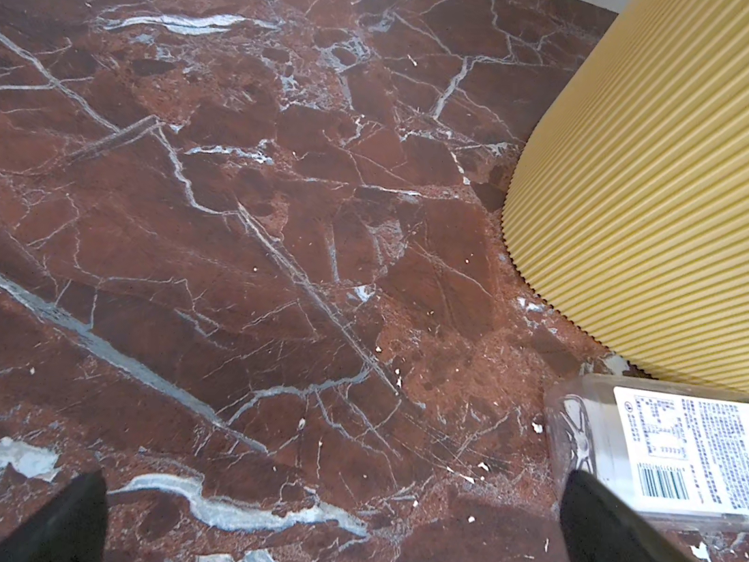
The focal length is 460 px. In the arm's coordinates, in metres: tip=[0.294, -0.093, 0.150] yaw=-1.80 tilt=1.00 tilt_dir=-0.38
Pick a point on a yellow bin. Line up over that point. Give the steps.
Yellow bin: pixel (746, 211)
Where the gripper would land: (254, 514)
Error right in the image: about 0.179 m
Error up in the image: about 0.099 m
Image right, in the arm's axes = (cos(yaw), sin(yaw)) = (cos(-1.80), sin(-1.80)) = (-0.227, -0.974)
Image up, in the arm's axes = (-sin(yaw), cos(yaw)) = (0.974, -0.227)
Move = error right * image right + error up * image up = 0.179 * (-0.227, -0.974) + 0.099 * (0.974, -0.227) = (0.056, -0.197) m
New position = tip + move = (0.294, -0.093) + (0.056, -0.197) = (0.350, -0.290) m
Length of the move = sqrt(0.056^2 + (-0.197)^2) = 0.205 m
Already lined up (within 0.02 m)? 0.205 >= 0.02, so no
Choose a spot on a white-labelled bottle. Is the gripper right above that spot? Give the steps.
White-labelled bottle: pixel (696, 452)
Where the gripper would land: (254, 514)
Error right in the image: about 0.220 m
Error up in the image: about 0.025 m
Image right, in the arm's axes = (cos(yaw), sin(yaw)) = (cos(-1.80), sin(-1.80)) = (-0.227, -0.974)
Image up, in the arm's axes = (-sin(yaw), cos(yaw)) = (0.974, -0.227)
Move = error right * image right + error up * image up = 0.220 * (-0.227, -0.974) + 0.025 * (0.974, -0.227) = (-0.026, -0.220) m
New position = tip + move = (0.294, -0.093) + (-0.026, -0.220) = (0.268, -0.313) m
Length of the move = sqrt((-0.026)^2 + (-0.220)^2) = 0.222 m
Lined up (within 0.02 m)? 0.222 >= 0.02, so no
